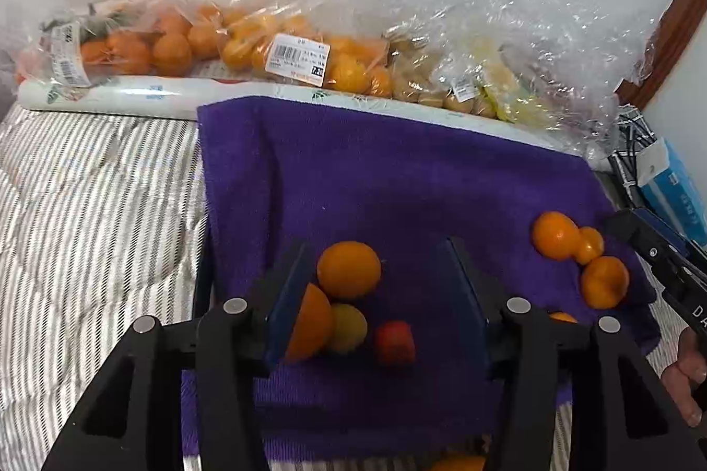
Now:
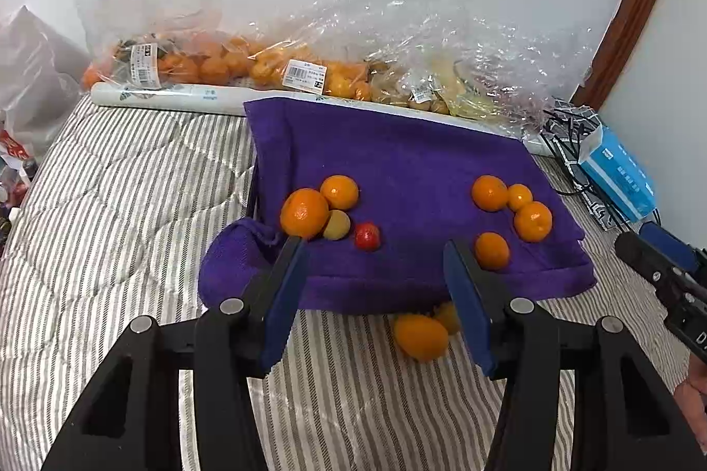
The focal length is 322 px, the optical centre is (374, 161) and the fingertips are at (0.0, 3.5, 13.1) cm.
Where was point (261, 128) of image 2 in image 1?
[224, 148]
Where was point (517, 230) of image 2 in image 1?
[583, 293]
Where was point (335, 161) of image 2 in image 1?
[340, 198]
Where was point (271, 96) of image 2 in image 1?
[243, 95]
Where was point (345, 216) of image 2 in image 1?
[358, 313]
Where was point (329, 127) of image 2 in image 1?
[330, 142]
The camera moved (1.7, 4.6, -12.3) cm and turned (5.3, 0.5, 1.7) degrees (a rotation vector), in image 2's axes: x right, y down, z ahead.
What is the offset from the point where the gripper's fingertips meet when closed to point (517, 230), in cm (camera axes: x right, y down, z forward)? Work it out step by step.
In image 1: (583, 293)
Lens distortion: too large to triangulate
Estimated depth ≈ 31.7 cm
Right of the camera ≈ 15.4 cm
Down from the camera ≈ 7.4 cm
Offset = (right, down, depth) − fingertips = (15.4, 7.4, 31.7) − (0.0, 3.5, 13.1) = (15.4, 3.9, 18.6) cm
Between the fingers? no
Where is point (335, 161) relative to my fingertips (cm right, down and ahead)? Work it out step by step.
In image 1: (340, 198)
Lens distortion: small
With the camera's turn undone = (340, 198) rotated by (-5.3, -0.5, -1.7) degrees = (338, 230)
Disparity in y = 230 − 161 = 69 px
Pixels from centre = 230 − 161 = 69 px
Depth = (focal length × move down − pixels from centre × move ahead) / disparity = (322 × 4.6 − 69 × (-12.3)) / 69 = (1481.2 − (-848.7)) / 69 = 2329.9 / 69 = 33.8 cm
Right of the camera = (x − centre x) × depth / focal length = (335 − 374) × 33.8 / 322 = -4.1 cm
Down from the camera = (y − centre y) × depth / focal length = (161 − 161) × 33.8 / 322 = 0.0 cm
Offset = (right, down, depth) − fingertips = (-4.1, 0.0, 33.8) − (0.0, 3.5, 13.1) = (-4.1, -3.5, 20.7) cm
Between the fingers? no
